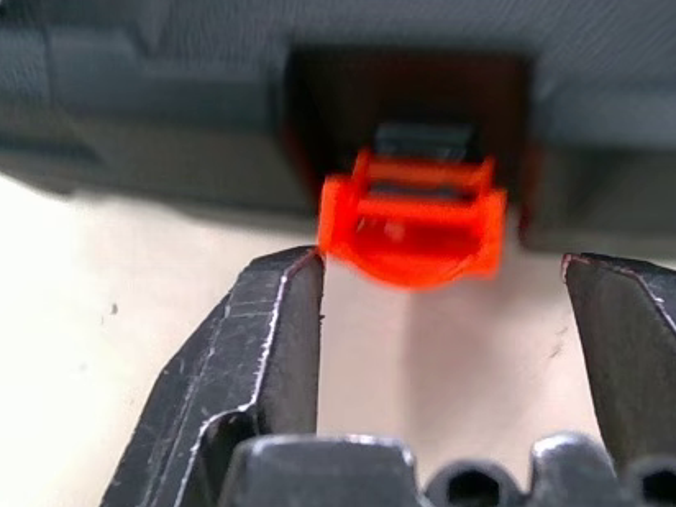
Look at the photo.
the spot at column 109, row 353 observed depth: 149 mm.
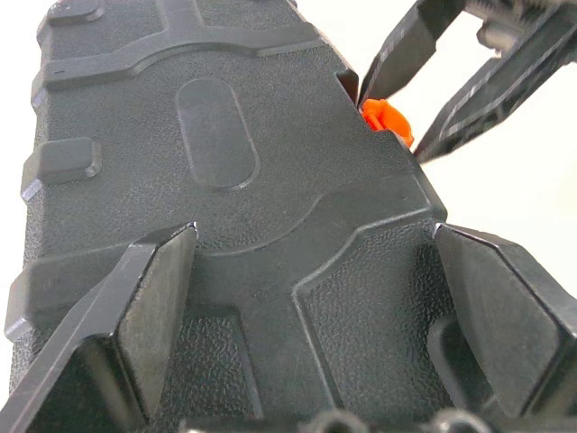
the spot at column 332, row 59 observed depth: 151 mm.
